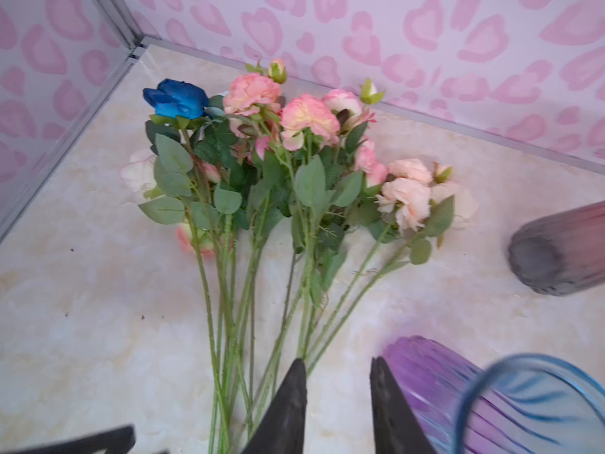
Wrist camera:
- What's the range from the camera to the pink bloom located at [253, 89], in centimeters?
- 30.0 cm
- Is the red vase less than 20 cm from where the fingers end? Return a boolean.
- false
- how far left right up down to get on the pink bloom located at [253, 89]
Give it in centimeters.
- left: 9.6 cm; up: 9.0 cm
